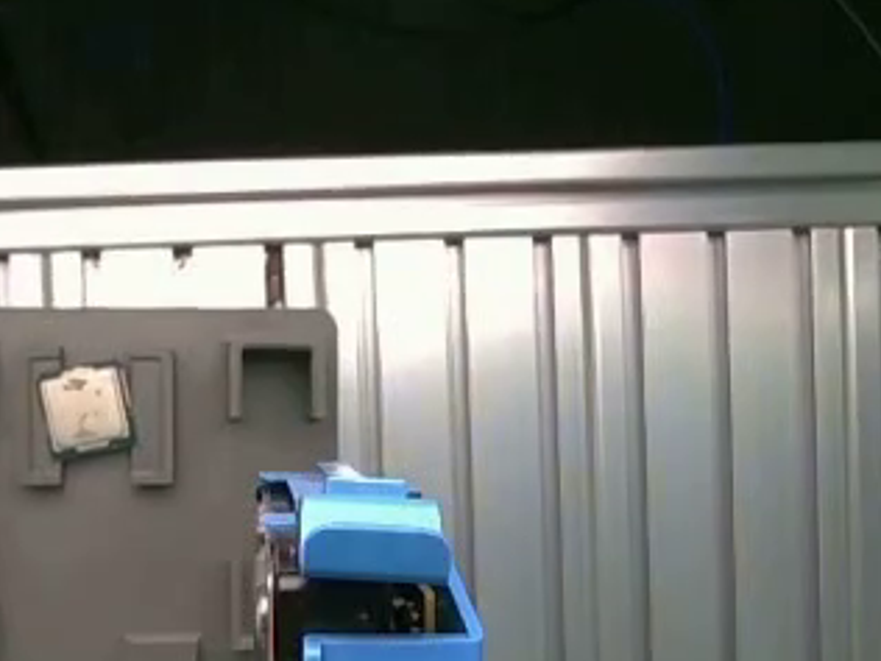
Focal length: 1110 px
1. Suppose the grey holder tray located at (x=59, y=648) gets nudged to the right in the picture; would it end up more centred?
yes
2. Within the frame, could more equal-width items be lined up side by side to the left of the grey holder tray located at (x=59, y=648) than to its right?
no
